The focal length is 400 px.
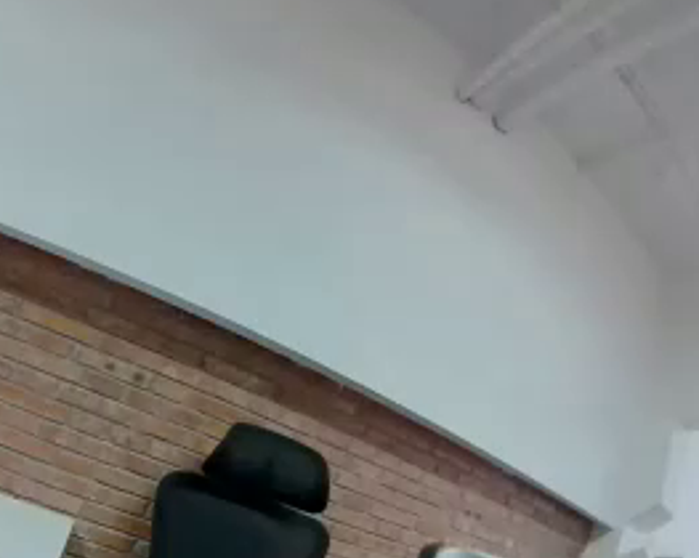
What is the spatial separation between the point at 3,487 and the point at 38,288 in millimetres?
590

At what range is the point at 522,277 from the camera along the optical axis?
1.812m

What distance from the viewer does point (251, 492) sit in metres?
0.977

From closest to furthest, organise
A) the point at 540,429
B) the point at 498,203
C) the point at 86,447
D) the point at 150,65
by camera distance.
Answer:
the point at 86,447 → the point at 150,65 → the point at 540,429 → the point at 498,203

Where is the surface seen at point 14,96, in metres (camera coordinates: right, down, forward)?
(-0.893, -0.615, 0.946)

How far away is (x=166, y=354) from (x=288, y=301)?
394 millimetres

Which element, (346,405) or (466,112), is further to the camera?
(466,112)

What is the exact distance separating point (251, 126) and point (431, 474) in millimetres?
1394

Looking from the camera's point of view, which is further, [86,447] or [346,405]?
[346,405]

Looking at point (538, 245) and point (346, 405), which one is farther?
point (538, 245)

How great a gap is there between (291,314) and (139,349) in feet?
1.499

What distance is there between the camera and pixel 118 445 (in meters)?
0.926

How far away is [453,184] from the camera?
172.2cm

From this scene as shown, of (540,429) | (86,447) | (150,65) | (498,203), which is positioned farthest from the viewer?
(498,203)

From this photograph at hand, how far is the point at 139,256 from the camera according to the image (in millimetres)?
997

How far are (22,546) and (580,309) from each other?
241.2 cm

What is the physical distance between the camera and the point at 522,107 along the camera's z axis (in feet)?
6.381

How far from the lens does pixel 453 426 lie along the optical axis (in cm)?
140.2

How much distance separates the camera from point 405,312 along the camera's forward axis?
1.409 metres

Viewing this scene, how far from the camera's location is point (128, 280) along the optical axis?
0.990 m

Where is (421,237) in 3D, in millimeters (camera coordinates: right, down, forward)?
(256, -150, 1542)

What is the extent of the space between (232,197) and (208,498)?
86.9cm

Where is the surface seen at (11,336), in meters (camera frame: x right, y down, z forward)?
(-0.916, 0.093, 0.867)
